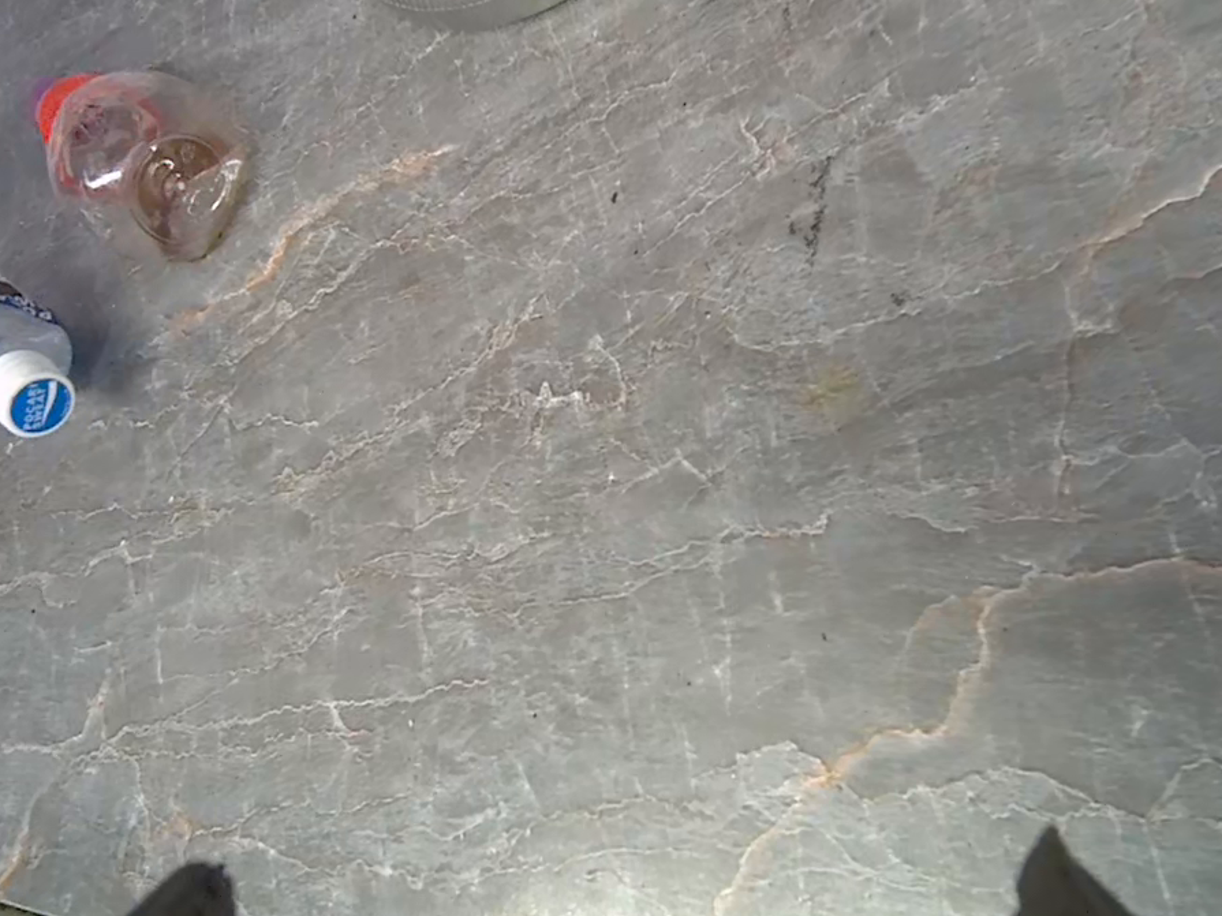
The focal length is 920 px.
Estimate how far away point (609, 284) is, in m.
0.331
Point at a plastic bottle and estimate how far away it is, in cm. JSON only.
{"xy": [141, 137], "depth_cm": 42.4}
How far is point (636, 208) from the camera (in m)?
0.333
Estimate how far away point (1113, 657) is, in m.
0.238
